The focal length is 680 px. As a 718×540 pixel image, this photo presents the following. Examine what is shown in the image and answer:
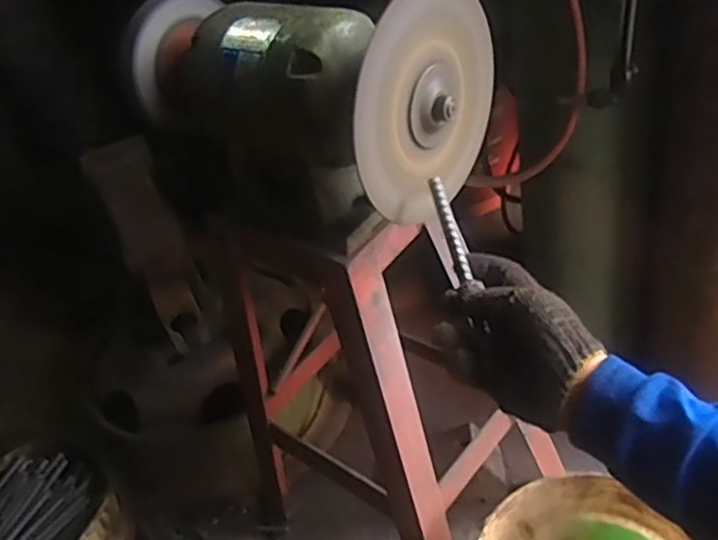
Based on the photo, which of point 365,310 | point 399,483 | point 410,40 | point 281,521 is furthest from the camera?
point 281,521

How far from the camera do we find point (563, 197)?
112.5cm

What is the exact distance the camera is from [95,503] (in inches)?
45.75

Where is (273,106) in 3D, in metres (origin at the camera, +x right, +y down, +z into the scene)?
(-0.086, -0.163, 0.677)

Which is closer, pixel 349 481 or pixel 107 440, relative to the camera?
pixel 349 481

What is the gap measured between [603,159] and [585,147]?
33 millimetres

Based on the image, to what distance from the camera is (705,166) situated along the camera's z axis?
0.95 meters

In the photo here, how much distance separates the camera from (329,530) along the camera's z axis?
123.4cm

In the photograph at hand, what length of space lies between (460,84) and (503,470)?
829 millimetres

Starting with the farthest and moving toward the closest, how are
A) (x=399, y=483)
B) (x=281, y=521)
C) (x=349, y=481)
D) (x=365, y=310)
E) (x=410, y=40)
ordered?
(x=281, y=521)
(x=349, y=481)
(x=399, y=483)
(x=365, y=310)
(x=410, y=40)

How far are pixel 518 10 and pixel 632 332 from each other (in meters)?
0.56

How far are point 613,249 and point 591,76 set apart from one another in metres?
0.31

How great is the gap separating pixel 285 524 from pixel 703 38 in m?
1.03

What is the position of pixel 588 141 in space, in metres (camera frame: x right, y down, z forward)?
(0.355, -0.199, 1.047)

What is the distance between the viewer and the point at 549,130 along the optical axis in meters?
1.02

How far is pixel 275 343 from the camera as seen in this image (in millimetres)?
1302

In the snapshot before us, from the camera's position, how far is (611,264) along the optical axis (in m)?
1.13

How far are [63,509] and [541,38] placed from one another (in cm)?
109.7

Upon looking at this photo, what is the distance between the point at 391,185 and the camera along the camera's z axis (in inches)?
24.25

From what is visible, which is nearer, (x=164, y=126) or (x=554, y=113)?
(x=164, y=126)

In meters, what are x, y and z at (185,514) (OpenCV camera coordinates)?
(-0.324, 0.455, 1.269)

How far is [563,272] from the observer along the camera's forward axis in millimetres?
1189
